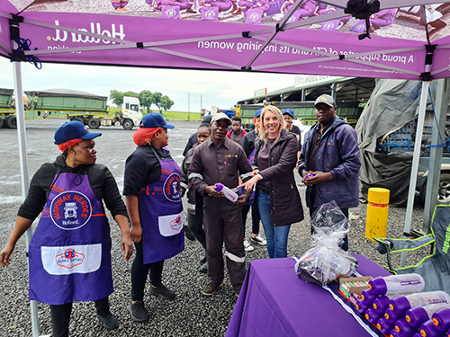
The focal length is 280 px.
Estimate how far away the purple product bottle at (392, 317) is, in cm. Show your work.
Edge pixels: (386, 310), (403, 316)
Actual span ≈ 7.6 cm
Span in pixels = √((403 - 386)² + (316 - 310)²) = 18 px
Depth = focal length · actual span / span in pixels = 280 · 7.6 / 18 = 118.2 cm
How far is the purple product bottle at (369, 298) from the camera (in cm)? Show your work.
Edge pixels: (372, 290), (360, 305)
Actual span ≈ 8.9 cm
Span in pixels = √((372 - 360)² + (305 - 290)²) = 19 px
Depth = focal length · actual span / span in pixels = 280 · 8.9 / 19 = 131.2 cm
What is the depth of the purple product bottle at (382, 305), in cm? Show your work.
Edge pixels: (381, 296), (382, 314)
Actual span ≈ 8.0 cm
Span in pixels = √((382 - 381)² + (314 - 296)²) = 18 px
Depth = focal length · actual span / span in pixels = 280 · 8.0 / 18 = 124.4 cm
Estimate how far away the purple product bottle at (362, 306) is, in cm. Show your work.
Edge pixels: (356, 301), (366, 310)
Actual span ≈ 6.1 cm
Span in pixels = √((366 - 356)² + (310 - 301)²) = 13 px
Depth = focal length · actual span / span in pixels = 280 · 6.1 / 13 = 131.4 cm
